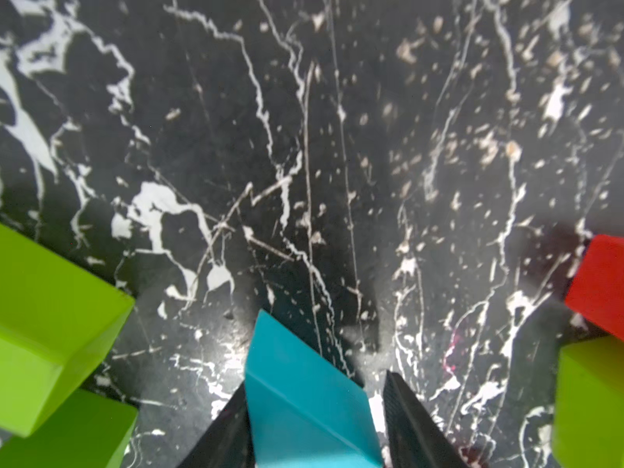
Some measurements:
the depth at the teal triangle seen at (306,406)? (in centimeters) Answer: Somewhere near 7.5 centimeters.
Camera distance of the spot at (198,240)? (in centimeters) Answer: The spot at (198,240) sits about 9.5 centimeters away.
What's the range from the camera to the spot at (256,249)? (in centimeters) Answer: Around 9.6 centimeters.
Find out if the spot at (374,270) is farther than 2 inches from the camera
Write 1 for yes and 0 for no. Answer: 1
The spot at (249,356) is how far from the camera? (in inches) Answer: About 3.1 inches.
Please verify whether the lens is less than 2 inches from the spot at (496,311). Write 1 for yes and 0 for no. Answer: 0
